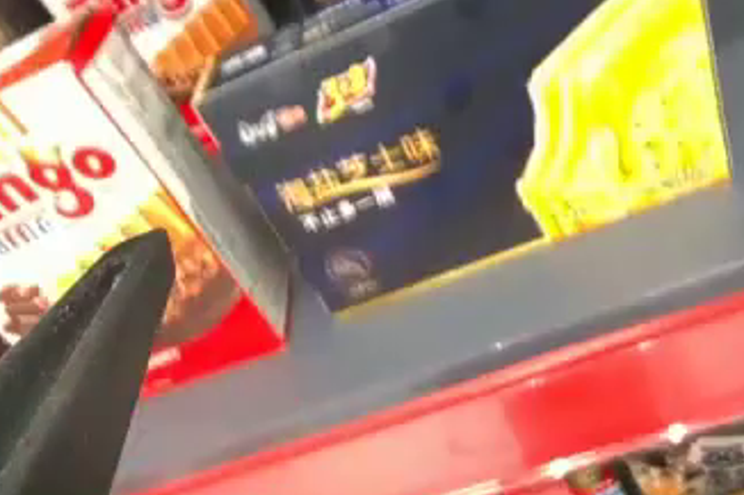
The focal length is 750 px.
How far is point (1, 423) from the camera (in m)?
0.086
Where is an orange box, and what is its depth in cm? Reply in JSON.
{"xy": [35, 160], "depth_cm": 23.8}
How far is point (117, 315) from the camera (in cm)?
10.3
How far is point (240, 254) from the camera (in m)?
0.280
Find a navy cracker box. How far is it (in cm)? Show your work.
Pixel: (478, 112)
Opposite edges: (250, 186), (703, 16)
Size in the image = √((703 - 250)² + (186 - 16)²) = 484 px
Physical size ≈ 15.2 cm
Distance = focal length · physical size / size in the image = 750 · 15.2 / 484 = 23.6 cm
